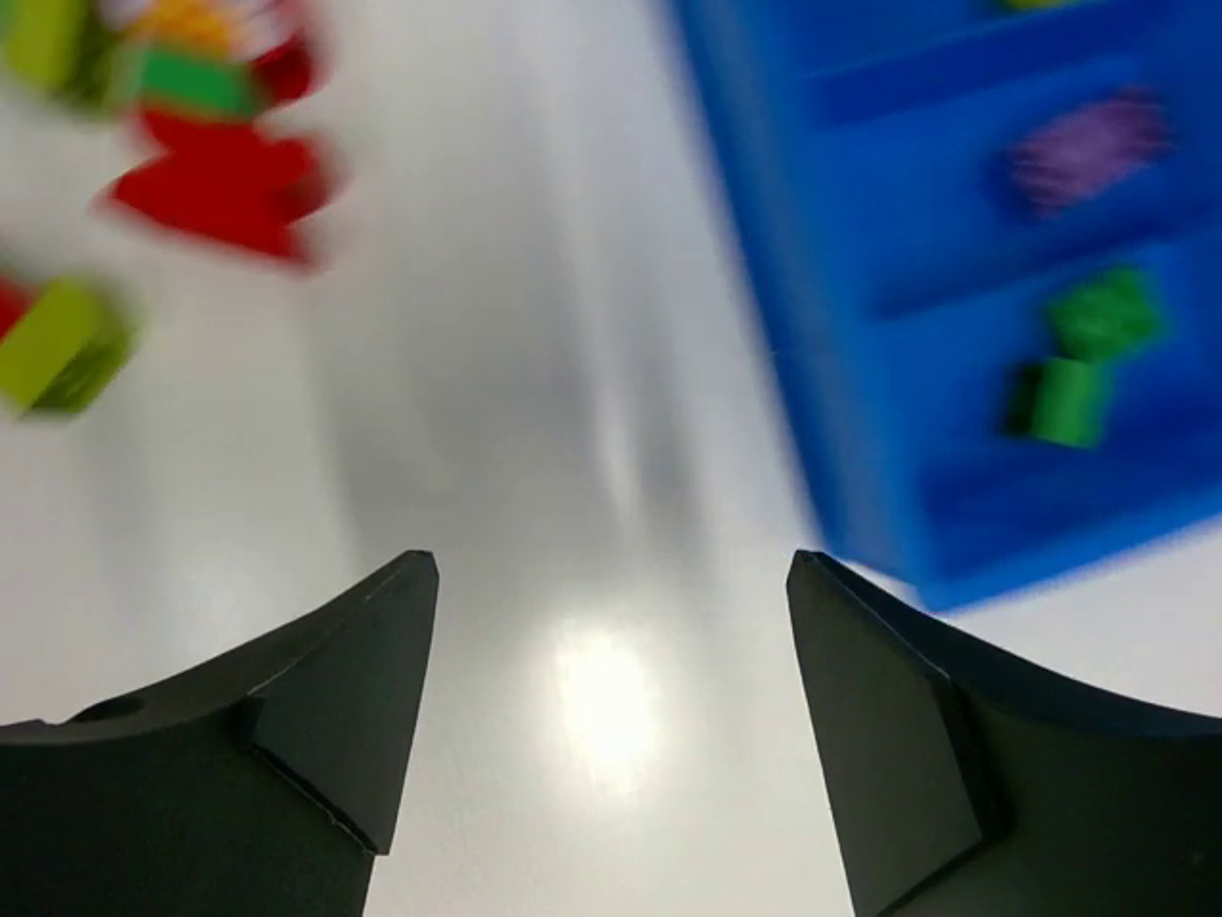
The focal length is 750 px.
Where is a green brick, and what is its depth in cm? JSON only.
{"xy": [1075, 390], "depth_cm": 29.2}
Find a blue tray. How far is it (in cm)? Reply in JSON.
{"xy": [863, 115], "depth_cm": 29.7}
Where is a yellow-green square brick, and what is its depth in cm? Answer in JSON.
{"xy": [62, 354], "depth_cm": 24.9}
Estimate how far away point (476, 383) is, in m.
0.293
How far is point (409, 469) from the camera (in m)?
0.290
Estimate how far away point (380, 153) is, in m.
0.287
